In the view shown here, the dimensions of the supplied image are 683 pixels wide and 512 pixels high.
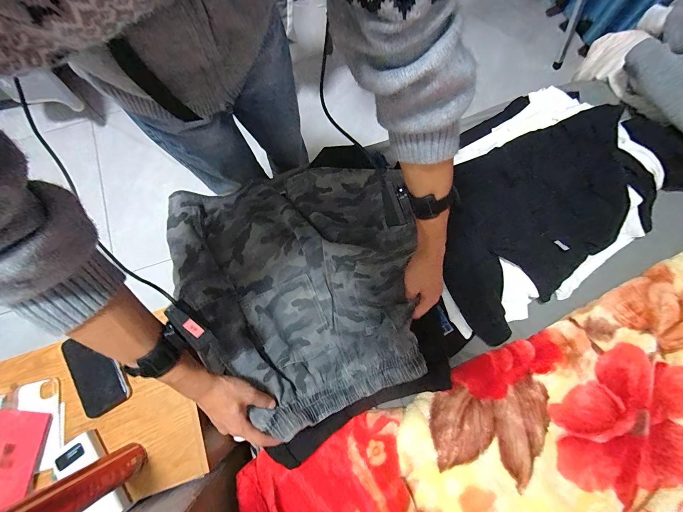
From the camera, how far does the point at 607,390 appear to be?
0.635 meters

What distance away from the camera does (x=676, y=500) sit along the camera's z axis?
21.84 inches

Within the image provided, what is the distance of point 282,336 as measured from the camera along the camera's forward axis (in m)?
0.585

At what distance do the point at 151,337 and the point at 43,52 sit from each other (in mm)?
298

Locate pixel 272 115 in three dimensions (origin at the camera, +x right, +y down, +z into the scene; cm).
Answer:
(-16.4, -33.2, 70.6)

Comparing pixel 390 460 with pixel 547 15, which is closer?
pixel 390 460

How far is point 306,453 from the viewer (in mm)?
589

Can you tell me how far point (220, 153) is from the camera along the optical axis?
674mm

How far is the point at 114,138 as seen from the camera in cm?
141.8

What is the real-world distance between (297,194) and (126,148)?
1.256 metres

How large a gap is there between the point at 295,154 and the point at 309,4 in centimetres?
125.7

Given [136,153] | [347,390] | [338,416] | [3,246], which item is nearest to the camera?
[3,246]

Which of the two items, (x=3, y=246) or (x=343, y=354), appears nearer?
(x=3, y=246)

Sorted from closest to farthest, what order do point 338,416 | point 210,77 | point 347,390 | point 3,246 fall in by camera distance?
point 3,246, point 210,77, point 347,390, point 338,416

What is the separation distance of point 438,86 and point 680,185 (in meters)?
0.916

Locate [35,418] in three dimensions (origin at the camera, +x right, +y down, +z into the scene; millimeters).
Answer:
(-558, 296, 545)

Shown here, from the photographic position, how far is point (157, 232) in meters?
1.453

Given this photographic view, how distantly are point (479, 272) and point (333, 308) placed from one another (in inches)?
13.54

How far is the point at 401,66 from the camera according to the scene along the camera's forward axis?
27.2cm

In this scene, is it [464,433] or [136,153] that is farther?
[136,153]

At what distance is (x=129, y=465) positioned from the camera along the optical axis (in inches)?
19.27

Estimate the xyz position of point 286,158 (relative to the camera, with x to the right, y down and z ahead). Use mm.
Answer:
(-155, -274, 838)

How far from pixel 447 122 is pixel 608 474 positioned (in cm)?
76.0
